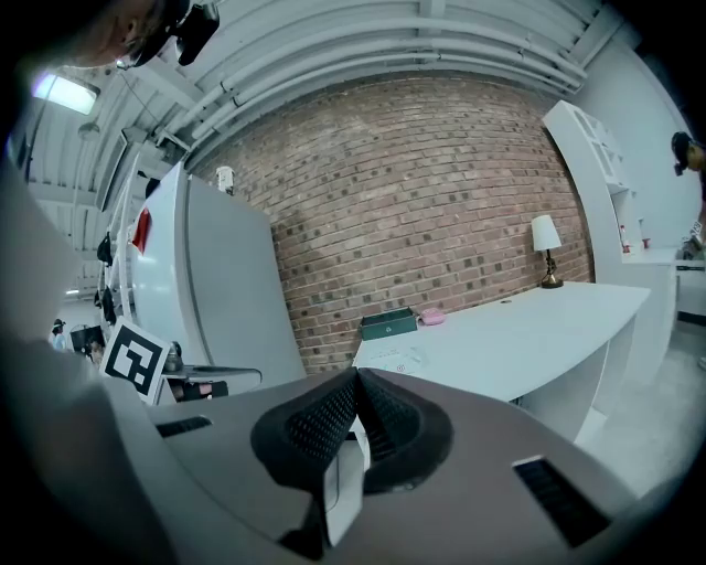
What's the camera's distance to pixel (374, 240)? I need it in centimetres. Its depth is about 88 cm.
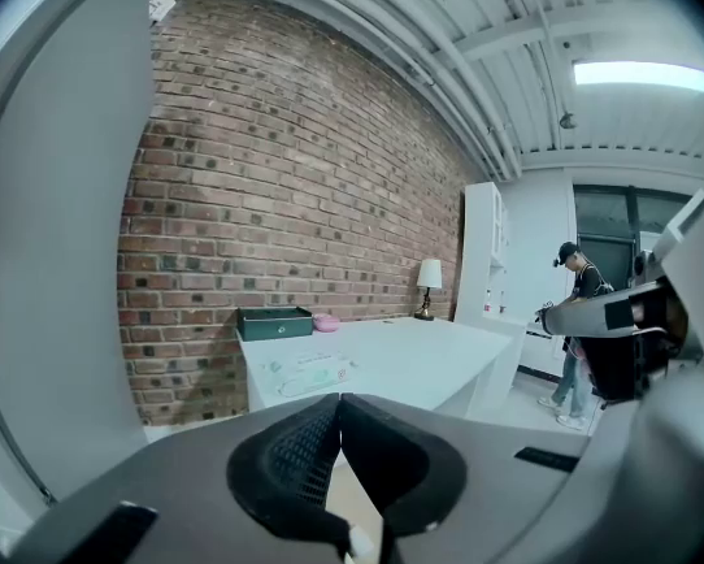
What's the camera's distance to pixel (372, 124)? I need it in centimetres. Its depth is about 101 cm.
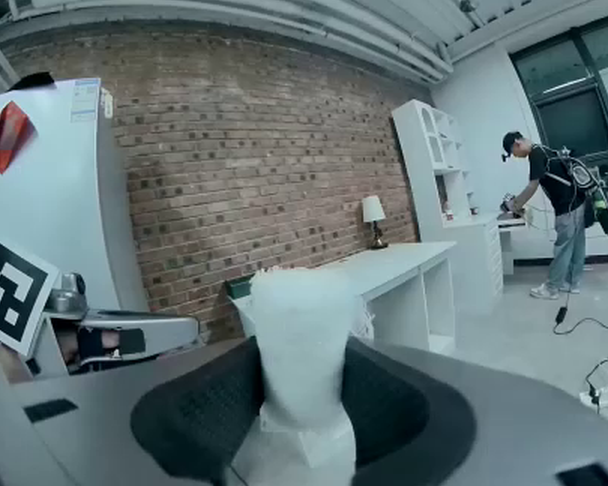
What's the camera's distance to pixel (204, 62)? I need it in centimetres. Its depth is about 113 cm.
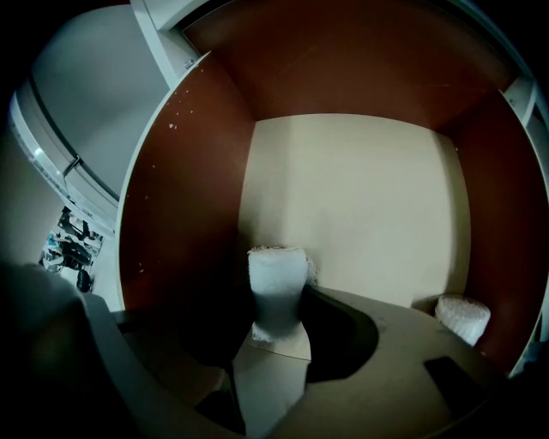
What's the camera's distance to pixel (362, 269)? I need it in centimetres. Its depth is about 12 cm.
